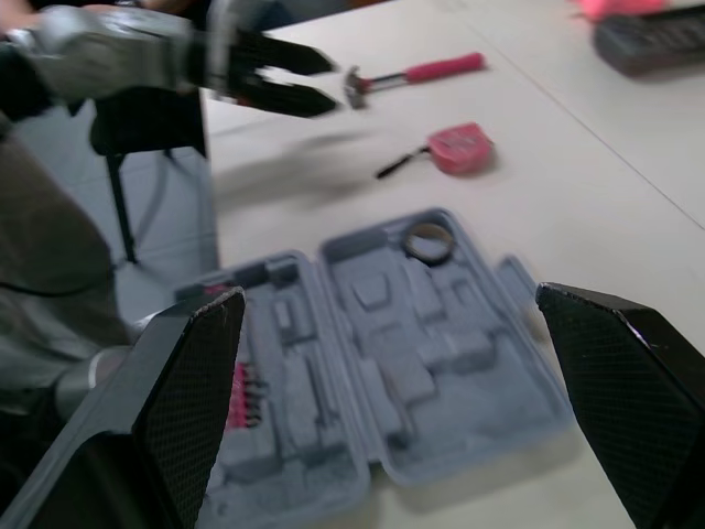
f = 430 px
### Let me know the depth of pixel [637, 68]. Measure in centimeters. Reply in plain English.
Depth: 47.9 centimeters.

### Identify whichever of pixel [46, 89] and pixel [199, 432] lies farther from the camera. Reply in plain English.
Pixel [46, 89] is the more distant one.

### What is the depth value of pixel [49, 64] in centimeters? Reply in plain English.
Pixel [49, 64] sits about 33.8 centimeters away.

### What's farther from the viewpoint: pixel [479, 117] or pixel [446, 254]? Reply in plain English.
My answer is pixel [479, 117].

### Please tell me the depth of pixel [346, 297] as seen from the camera. Measure in centimeters. Reply in plain English.
Maybe 34.0 centimeters.

